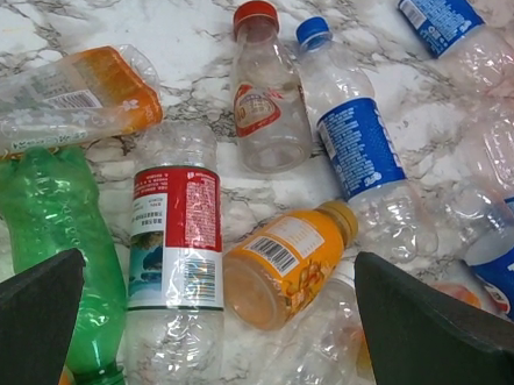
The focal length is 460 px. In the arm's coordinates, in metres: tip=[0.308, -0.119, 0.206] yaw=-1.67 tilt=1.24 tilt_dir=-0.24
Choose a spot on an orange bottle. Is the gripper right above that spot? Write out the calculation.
Orange bottle: at (277, 271)
Where the gripper would land: (136, 309)
Offset right in the image ≈ 0.084 m
Offset up in the image ≈ 0.025 m
Image right, in the arm's axes = (cos(yaw), sin(yaw)) = (cos(-1.67), sin(-1.67)) = (-0.099, -0.995)
Image up, in the arm's axes = (-sin(yaw), cos(yaw)) = (0.995, -0.099)
Move = offset right × image right + offset up × image up = 0.084 × (-0.099, -0.995) + 0.025 × (0.995, -0.099) = (0.017, -0.086) m
Target = tip + move = (0.308, -0.119) + (0.017, -0.086) = (0.325, -0.205) m
Distance to move = √(0.017² + (-0.086)²) = 0.088 m
Lined up (within 0.02 m)? 0.088 ≥ 0.02, so no
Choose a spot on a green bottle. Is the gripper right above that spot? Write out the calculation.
Green bottle: at (44, 190)
Where the gripper would land: (136, 309)
Offset right in the image ≈ -0.060 m
Offset up in the image ≈ 0.063 m
Image right, in the arm's axes = (cos(yaw), sin(yaw)) = (cos(-1.67), sin(-1.67)) = (-0.099, -0.995)
Image up, in the arm's axes = (-sin(yaw), cos(yaw)) = (0.995, -0.099)
Move = offset right × image right + offset up × image up = -0.060 × (-0.099, -0.995) + 0.063 × (0.995, -0.099) = (0.069, 0.053) m
Target = tip + move = (0.308, -0.119) + (0.069, 0.053) = (0.377, -0.066) m
Distance to move = √(0.069² + 0.053²) = 0.087 m
Lined up (within 0.02 m)? 0.087 ≥ 0.02, so no
